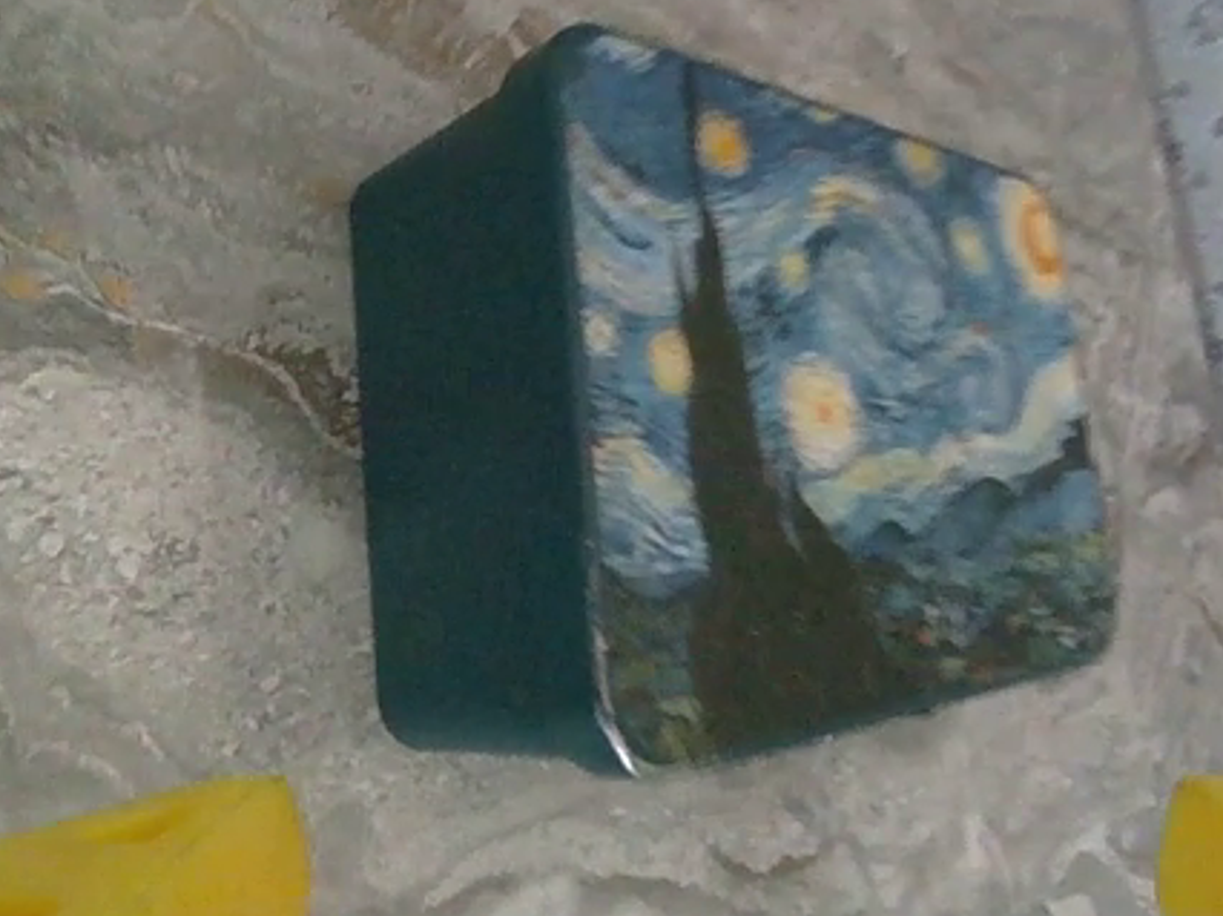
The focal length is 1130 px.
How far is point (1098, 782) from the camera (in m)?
0.420
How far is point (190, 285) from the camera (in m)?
0.213
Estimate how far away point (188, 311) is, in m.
0.212
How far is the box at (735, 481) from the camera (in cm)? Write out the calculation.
True span ~ 12.5 cm
Edge pixels: (709, 68), (753, 750)
Span in pixels = sqrt((753 - 709)**2 + (750 - 68)**2) = 683 px
Depth = focal length * true span / span in pixels = 1130 * 12.5 / 683 = 20.7 cm
